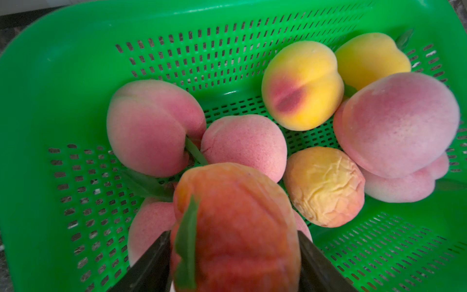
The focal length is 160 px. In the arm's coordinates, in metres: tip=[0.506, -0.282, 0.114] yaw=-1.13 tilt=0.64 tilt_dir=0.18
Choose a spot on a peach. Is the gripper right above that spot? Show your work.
Peach: pixel (245, 140)
Where the gripper would land: (231, 238)
Offset right in the image ≈ 0.012 m
Offset up in the image ≈ 0.056 m
Image right, in the arm's axes = (cos(yaw), sin(yaw)) = (cos(-1.13), sin(-1.13)) = (0.427, -0.904)
Image up, in the arm's axes = (-sin(yaw), cos(yaw)) = (0.904, 0.427)
Move = offset right × image right + offset up × image up = 0.012 × (0.427, -0.904) + 0.056 × (0.904, 0.427) = (0.056, 0.013) m
Target = tip + move = (0.506, -0.282) + (0.056, 0.013) = (0.562, -0.269) m
Distance to move = √(0.056² + 0.013²) = 0.057 m
Lined up (within 0.02 m)? 0.057 ≥ 0.02, so no
